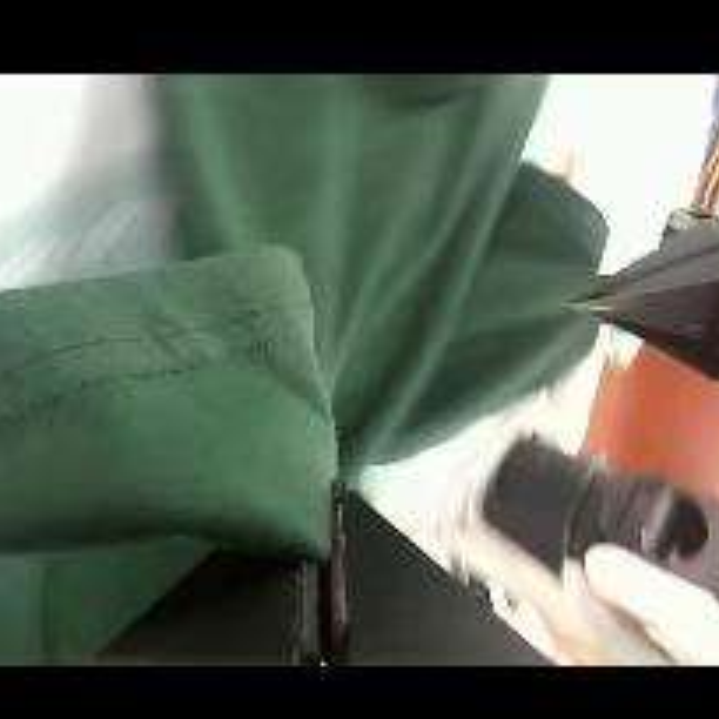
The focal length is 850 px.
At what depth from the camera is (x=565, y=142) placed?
63.3cm

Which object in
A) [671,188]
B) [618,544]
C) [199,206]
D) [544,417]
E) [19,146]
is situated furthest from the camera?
[671,188]

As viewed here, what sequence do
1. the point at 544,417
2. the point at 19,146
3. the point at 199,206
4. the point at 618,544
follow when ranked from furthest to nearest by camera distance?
the point at 544,417 > the point at 618,544 > the point at 199,206 > the point at 19,146

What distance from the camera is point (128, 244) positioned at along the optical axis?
0.927ft

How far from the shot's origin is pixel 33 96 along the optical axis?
23.6cm

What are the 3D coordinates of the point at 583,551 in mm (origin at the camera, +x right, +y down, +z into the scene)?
(167, 143, 631)

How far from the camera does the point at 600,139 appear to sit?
70.0cm

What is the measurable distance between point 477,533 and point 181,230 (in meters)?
0.453

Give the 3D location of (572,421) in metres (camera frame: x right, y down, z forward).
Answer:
(0.214, 0.062, 0.855)

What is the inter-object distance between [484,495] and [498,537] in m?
0.035

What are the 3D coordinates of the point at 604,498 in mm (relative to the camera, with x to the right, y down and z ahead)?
(183, 104, 636)

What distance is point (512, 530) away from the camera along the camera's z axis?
0.669 m

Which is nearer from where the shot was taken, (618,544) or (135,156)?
(135,156)

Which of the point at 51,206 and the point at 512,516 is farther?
the point at 512,516

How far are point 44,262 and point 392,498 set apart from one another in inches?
12.97

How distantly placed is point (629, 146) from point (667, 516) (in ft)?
1.147

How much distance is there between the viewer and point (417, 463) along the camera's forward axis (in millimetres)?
559

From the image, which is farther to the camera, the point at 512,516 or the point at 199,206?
the point at 512,516

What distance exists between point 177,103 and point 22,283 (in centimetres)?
7.9

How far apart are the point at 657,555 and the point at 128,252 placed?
0.463 m

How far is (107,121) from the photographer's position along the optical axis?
26.0cm

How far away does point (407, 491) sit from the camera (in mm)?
560

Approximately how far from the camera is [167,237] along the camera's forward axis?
0.297 meters
